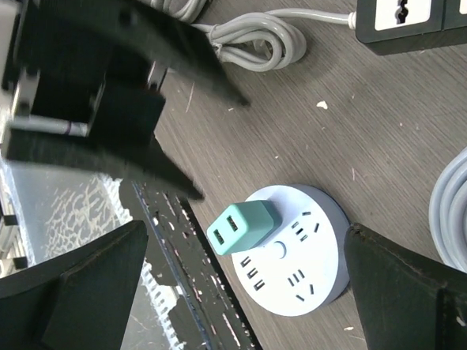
**To line the gripper up with the black power strip along the image's horizontal axis, should it move left or right?**
right

**When the black power strip is moved to the teal plug, does it go right or left in the photo?**
left

**which way does the black power strip move in the image to get to the teal plug, up or down?**
down

